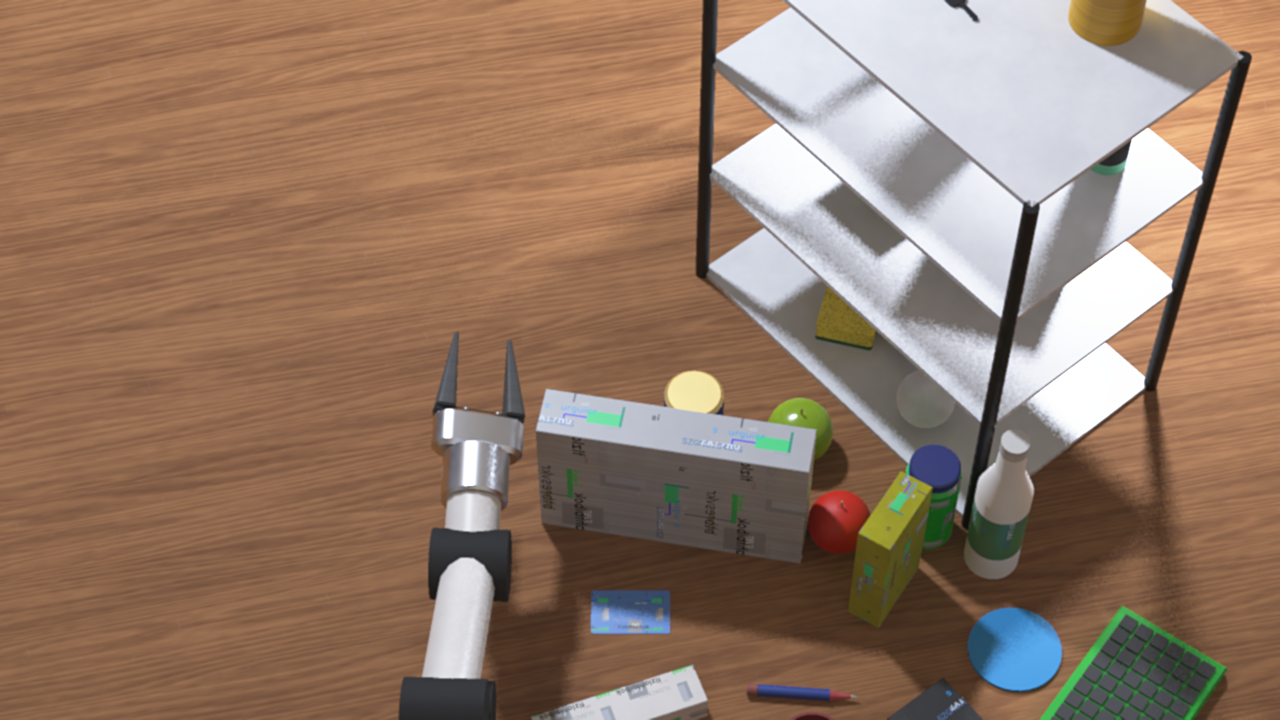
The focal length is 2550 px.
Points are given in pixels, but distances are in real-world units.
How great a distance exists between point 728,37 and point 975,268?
79.5 cm

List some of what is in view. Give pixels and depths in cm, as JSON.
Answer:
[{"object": "ball", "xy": [923, 401], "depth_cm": 286.2}, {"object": "card", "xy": [630, 612], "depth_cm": 278.1}]

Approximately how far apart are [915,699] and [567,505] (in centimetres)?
43.6

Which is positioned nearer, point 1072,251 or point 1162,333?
point 1072,251

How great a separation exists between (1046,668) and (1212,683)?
175mm

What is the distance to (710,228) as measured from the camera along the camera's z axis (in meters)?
2.975

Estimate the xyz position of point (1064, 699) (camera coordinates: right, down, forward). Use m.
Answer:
(0.450, 0.360, 2.701)

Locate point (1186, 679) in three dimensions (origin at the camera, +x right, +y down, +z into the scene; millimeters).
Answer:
(583, 341, 2717)

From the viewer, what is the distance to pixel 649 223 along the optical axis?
3.092 metres

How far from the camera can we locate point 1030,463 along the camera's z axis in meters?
2.884

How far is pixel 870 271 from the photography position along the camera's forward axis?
2807 mm

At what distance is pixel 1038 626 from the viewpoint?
276.6 centimetres

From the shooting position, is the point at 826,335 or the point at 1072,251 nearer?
the point at 1072,251

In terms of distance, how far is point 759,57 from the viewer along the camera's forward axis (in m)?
2.739

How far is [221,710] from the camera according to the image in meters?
2.714

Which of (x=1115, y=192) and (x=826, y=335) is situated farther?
(x=826, y=335)

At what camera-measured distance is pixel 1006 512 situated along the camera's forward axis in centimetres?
269.2

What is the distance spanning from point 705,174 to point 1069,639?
0.657 m
